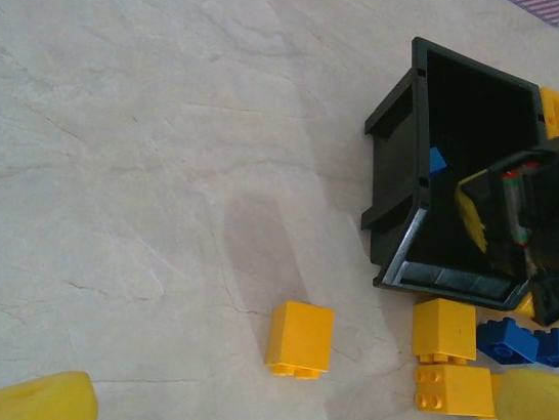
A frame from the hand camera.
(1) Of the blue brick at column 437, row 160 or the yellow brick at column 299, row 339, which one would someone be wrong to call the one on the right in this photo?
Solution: the yellow brick
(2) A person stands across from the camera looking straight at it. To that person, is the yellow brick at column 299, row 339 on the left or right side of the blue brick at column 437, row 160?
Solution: right
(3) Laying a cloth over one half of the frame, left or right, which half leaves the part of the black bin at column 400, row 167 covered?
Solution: right
